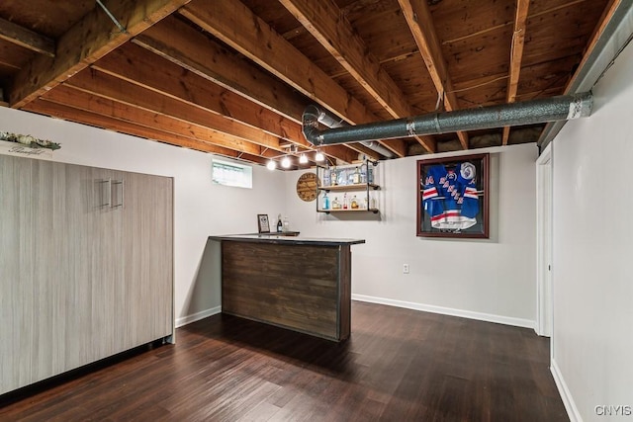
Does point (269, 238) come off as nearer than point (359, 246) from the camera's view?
Yes

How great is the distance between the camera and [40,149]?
2346mm

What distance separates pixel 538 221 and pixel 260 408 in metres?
3.55

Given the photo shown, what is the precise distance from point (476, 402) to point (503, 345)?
4.09ft

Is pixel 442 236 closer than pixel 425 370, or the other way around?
pixel 425 370

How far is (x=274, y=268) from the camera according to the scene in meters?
3.66

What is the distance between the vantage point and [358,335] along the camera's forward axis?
3369 mm

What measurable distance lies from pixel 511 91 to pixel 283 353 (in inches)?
120

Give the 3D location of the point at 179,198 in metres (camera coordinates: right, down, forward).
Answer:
(-1.79, -0.17, 3.81)

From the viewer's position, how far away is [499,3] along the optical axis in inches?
62.4

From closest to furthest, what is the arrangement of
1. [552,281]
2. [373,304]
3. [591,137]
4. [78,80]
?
[591,137] < [78,80] < [552,281] < [373,304]

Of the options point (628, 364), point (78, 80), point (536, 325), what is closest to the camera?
point (628, 364)

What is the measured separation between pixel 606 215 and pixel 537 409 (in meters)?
1.50

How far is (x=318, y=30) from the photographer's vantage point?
4.96 feet

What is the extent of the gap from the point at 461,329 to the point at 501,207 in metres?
1.63

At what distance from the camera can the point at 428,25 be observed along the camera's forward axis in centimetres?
162

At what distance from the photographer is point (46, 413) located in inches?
80.0

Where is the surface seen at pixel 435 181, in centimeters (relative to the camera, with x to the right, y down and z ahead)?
(167, -42, 410)

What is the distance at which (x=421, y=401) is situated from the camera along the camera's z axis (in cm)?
216

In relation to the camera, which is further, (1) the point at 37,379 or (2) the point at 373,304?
(2) the point at 373,304

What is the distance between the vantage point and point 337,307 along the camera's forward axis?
3.19m

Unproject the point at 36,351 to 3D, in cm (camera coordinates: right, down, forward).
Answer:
(-216, 108, 225)

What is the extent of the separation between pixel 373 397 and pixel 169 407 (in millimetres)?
1488
